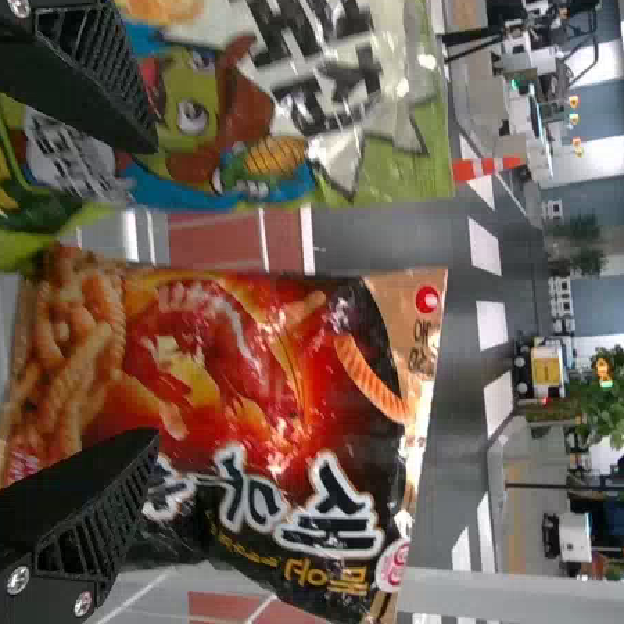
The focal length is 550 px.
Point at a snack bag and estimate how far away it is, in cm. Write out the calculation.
Location: (282, 387)
Edge pixels: (9, 388), (421, 451)
Span in pixels = √((421 - 9)² + (451 - 388)²) = 417 px
Real span ≈ 18.8 cm
Distance from the camera = focal length · real span / span in pixels = 550 · 18.8 / 417 = 24.8 cm
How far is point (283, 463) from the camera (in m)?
0.220
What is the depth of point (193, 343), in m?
0.238
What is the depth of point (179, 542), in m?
0.223
